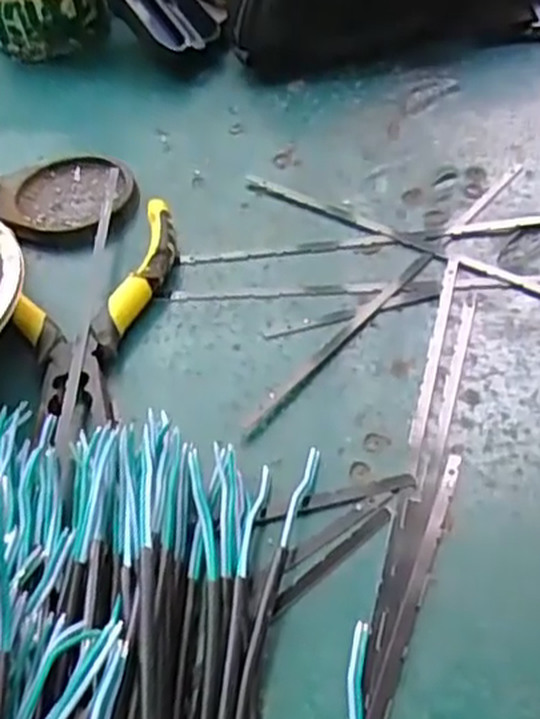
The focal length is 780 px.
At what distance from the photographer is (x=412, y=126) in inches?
17.06

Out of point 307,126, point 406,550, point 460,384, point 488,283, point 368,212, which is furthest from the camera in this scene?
point 307,126

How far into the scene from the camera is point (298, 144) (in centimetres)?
43.1

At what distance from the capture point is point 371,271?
1.208 ft

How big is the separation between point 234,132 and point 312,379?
0.184 metres

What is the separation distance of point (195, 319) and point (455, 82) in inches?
9.00

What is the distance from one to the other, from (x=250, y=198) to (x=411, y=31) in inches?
6.34

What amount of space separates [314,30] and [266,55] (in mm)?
33

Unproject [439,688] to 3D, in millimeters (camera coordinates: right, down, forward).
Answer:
(52, 101, 248)

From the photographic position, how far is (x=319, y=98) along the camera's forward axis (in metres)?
0.458

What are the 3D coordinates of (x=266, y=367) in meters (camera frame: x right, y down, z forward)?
(-0.002, 0.003, 0.336)

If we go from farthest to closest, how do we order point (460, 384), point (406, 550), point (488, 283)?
point (488, 283), point (460, 384), point (406, 550)

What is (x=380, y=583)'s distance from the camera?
0.270m

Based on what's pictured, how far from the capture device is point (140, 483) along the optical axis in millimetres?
279

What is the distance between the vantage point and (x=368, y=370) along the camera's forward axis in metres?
0.331

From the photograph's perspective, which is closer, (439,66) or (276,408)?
(276,408)

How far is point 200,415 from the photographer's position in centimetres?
31.9

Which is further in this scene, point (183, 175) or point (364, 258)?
point (183, 175)

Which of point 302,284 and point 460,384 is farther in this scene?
point 302,284

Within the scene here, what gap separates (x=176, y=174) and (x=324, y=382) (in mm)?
166

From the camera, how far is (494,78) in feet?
1.495

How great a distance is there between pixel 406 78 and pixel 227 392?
0.245m

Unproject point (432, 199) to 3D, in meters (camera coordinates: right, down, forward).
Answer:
(0.083, -0.082, 0.395)
